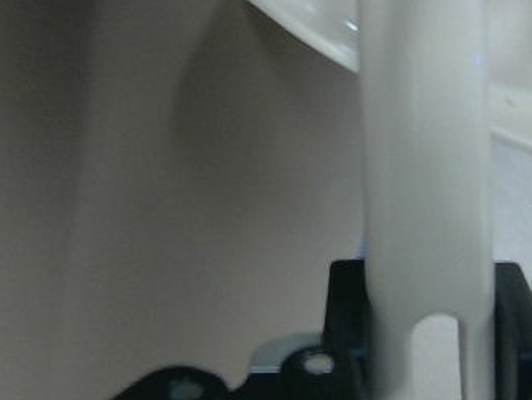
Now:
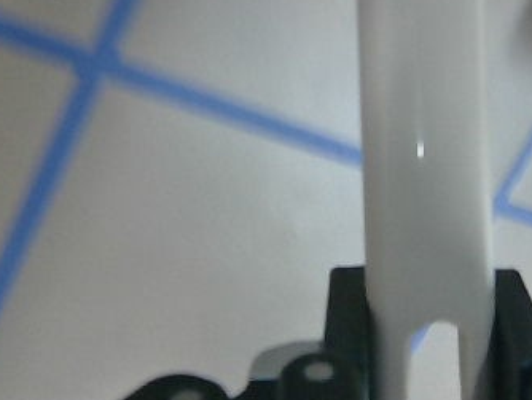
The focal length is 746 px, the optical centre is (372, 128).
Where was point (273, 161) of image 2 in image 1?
out of view
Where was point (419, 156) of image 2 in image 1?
moved
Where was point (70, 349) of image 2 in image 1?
out of view
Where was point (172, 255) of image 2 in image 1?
out of view
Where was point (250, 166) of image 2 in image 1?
out of view
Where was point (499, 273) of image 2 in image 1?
on the gripper
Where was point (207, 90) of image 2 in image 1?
out of view
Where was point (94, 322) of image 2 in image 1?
out of view
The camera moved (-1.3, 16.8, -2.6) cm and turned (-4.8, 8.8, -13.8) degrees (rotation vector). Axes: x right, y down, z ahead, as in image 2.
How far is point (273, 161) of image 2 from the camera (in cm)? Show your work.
Match in image 1: out of view, so can't triangulate
Depth ≈ 34.2 cm
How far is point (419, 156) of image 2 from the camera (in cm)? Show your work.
Match in image 1: it moved, so can't triangulate
Depth ≈ 13.2 cm
